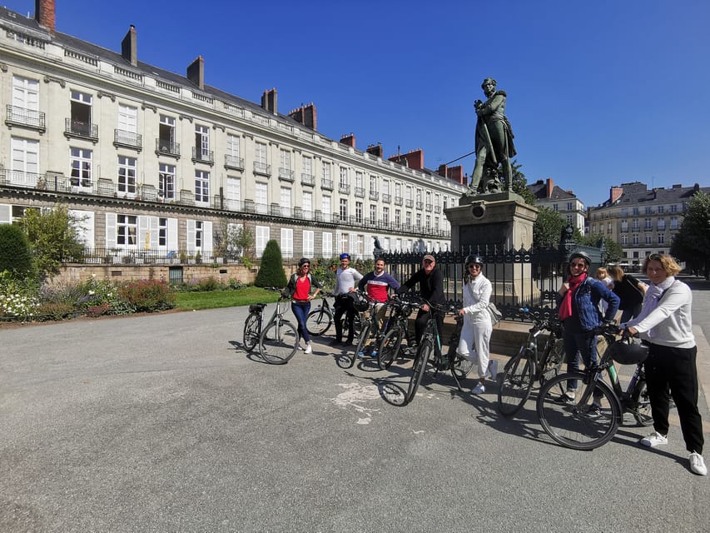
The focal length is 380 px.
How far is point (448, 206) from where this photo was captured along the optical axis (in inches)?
2330

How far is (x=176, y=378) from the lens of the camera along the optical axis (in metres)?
5.81

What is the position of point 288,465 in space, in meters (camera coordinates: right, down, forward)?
(-0.59, 1.75, 3.31)

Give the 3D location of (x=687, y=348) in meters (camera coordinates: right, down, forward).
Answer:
(2.96, 0.73, 3.34)

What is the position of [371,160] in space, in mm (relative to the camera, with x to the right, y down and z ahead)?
(2119, -13507, 47781)

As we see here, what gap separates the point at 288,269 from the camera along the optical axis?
3462 centimetres

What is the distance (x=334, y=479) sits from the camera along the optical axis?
309 centimetres

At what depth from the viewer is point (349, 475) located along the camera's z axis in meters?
3.16

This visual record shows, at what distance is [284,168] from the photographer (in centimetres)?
3794

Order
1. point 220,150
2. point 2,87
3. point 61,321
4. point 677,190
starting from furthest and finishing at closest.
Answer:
point 677,190, point 220,150, point 2,87, point 61,321

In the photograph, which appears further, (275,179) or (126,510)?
(275,179)

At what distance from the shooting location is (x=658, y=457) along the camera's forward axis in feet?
11.2

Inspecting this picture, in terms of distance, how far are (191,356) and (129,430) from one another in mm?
3481

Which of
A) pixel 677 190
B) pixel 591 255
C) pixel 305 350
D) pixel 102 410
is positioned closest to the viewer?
pixel 102 410

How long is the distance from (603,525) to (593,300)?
100 inches

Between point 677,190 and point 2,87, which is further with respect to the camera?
point 677,190

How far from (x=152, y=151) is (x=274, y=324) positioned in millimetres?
28296

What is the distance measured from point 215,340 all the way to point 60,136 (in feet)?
83.2

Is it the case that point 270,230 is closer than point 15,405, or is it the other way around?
point 15,405

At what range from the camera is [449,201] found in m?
60.0

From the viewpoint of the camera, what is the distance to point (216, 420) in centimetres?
427

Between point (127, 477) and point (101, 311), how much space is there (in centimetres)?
1231

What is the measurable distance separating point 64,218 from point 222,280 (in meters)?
10.5
